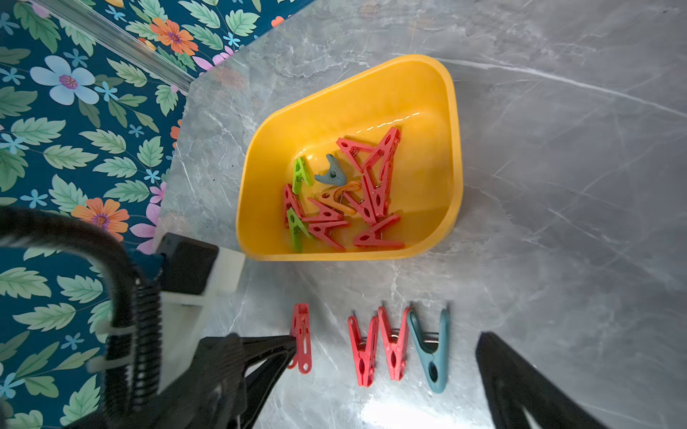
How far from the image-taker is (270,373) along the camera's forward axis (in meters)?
0.187

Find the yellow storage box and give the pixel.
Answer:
(451, 149)

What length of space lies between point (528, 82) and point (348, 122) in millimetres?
178

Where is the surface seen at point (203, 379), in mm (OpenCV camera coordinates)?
(-48, 51, 77)

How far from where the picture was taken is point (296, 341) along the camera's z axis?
0.709 ft

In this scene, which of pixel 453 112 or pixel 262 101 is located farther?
pixel 262 101

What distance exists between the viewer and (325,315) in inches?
10.49

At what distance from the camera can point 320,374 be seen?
25.4 cm

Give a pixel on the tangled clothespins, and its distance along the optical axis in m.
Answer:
[367,185], 0.260 m

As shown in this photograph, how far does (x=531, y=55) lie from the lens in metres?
0.219

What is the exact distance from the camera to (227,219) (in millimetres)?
402

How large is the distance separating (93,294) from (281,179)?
20.41 inches

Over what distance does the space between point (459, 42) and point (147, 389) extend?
353mm

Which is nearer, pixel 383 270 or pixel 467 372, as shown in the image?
pixel 467 372

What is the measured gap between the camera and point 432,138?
9.67 inches

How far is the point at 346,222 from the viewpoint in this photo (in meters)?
0.265

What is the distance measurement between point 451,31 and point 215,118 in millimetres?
466

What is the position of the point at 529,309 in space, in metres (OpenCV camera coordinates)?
(0.132, 0.071, 0.180)
